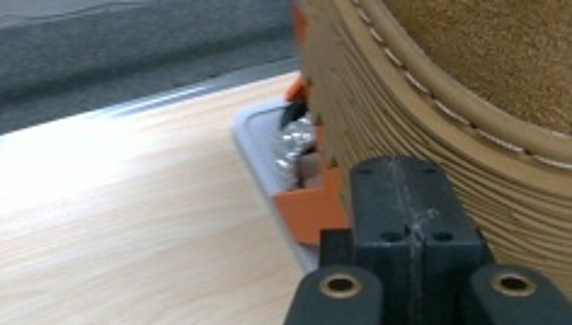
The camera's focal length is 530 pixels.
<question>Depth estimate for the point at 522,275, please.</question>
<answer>7.0 centimetres</answer>
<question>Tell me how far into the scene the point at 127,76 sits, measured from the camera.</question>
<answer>136.4 centimetres</answer>
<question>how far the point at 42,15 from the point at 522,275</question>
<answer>162.3 centimetres</answer>
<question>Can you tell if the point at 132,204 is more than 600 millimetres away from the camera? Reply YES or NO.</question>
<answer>NO</answer>
